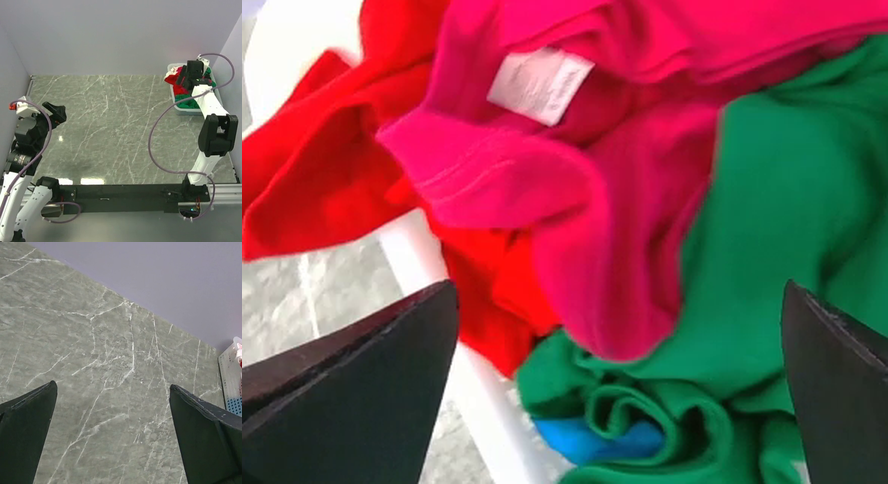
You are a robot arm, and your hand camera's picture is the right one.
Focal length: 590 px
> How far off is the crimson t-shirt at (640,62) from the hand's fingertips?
0.084 meters.
